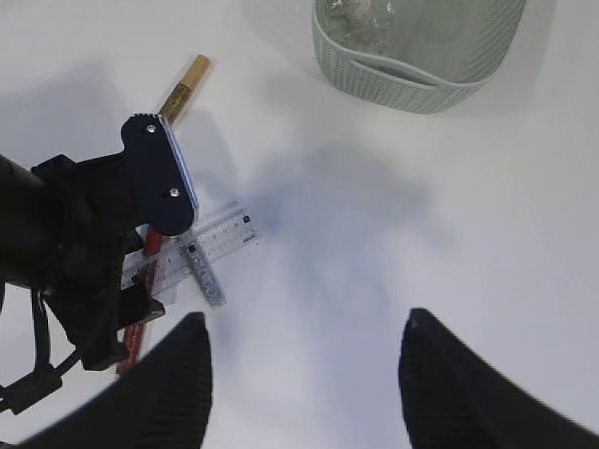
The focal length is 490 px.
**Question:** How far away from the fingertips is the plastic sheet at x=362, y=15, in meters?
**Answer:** around 0.368 m

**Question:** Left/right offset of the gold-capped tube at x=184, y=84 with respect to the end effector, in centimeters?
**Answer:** left 9.7 cm

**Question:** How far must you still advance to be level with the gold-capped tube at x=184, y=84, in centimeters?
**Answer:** around 34.2 cm

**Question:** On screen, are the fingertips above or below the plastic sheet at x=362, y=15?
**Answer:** below

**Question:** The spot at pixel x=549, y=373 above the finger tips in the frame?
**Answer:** no

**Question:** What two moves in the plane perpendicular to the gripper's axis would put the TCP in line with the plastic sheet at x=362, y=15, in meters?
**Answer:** right 0.057 m; up 0.059 m

